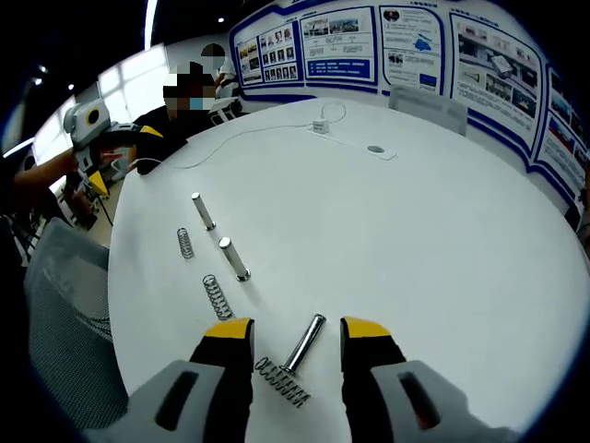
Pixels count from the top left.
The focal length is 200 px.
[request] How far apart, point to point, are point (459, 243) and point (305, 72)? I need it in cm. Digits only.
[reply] 303.9
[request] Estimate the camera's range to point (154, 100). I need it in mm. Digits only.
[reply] 2132
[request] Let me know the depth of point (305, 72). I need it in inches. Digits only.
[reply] 85.7
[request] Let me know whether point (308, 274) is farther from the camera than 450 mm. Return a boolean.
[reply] False
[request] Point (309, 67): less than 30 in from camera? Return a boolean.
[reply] False
